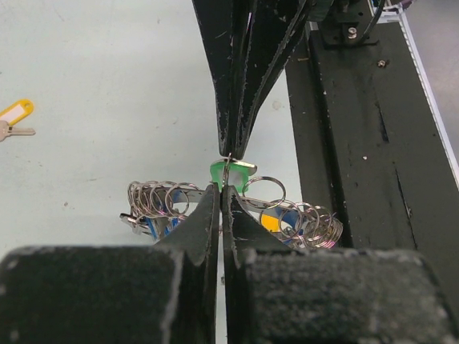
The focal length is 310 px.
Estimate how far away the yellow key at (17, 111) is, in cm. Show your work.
Actual span ≈ 3.7 cm
Edge pixels: (4, 120), (31, 102)
Apparent span = sqrt((31 - 4)^2 + (120 - 102)^2) = 32 px
Depth = focal length * actual span / apparent span = 310 * 3.7 / 32 = 35.8 cm
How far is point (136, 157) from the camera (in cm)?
35.0
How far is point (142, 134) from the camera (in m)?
0.361
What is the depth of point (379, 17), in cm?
39.5
